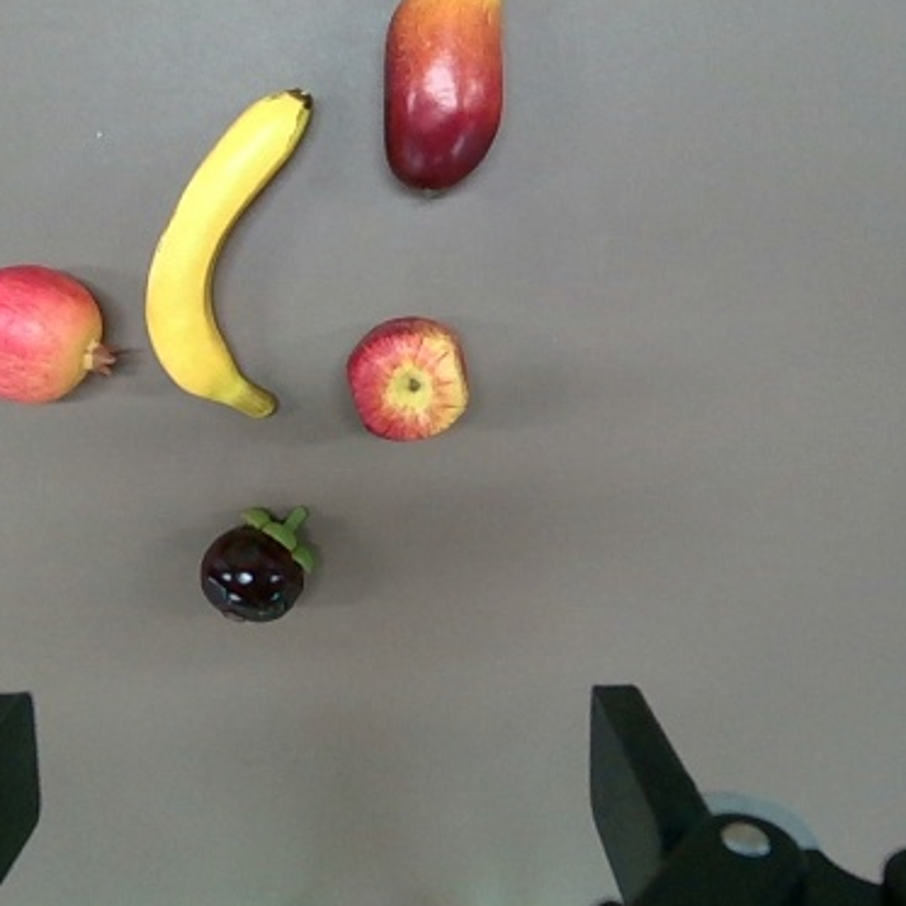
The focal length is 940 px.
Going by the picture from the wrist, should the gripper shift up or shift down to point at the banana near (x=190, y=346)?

up

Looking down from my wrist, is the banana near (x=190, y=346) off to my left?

yes

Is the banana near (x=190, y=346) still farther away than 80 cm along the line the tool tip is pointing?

no

